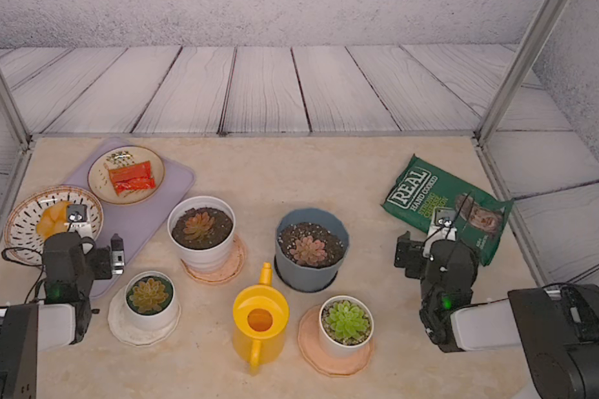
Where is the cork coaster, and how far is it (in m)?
(233, 265), 0.990 m
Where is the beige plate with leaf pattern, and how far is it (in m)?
(126, 175), 1.121 m
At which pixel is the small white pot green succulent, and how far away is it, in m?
(346, 323), 0.799 m
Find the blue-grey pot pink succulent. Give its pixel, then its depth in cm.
(312, 243), 90.8 cm
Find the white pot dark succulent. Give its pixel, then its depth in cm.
(201, 228), 92.9 cm
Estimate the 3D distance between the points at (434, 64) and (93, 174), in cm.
82.0
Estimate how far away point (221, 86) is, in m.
1.161
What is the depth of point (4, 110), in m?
1.176
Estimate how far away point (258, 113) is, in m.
1.225
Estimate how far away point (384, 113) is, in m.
1.220
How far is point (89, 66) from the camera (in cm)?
111.9
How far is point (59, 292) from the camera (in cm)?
74.0
